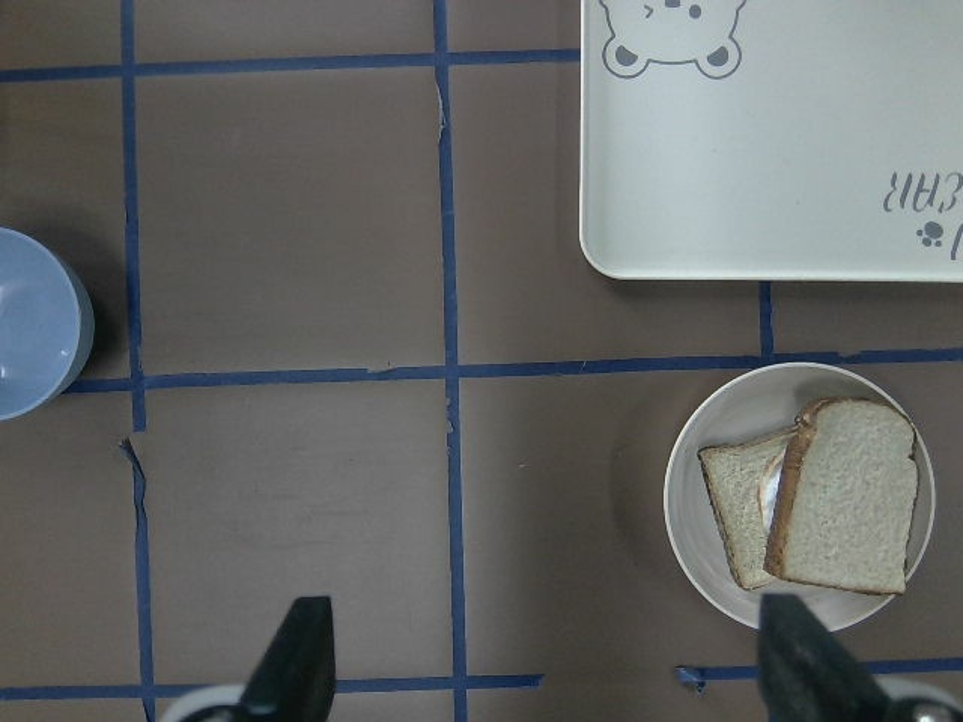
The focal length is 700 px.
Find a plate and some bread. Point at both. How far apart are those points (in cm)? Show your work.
Plate: at (760, 402), depth ~ 52.4 cm
Bread: at (847, 482), depth ~ 48.4 cm
Gap across the image ~ 7.0 cm
Depth gap = 52.4 - 48.4 = 4.0 cm
Distance = sqrt(gap across the image**2 + depth gap**2) = sqrt(7.0**2 + 4.0**2) = 8.1 cm
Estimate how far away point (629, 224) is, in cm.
52.6
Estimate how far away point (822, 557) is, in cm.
47.7
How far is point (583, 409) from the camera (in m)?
0.529
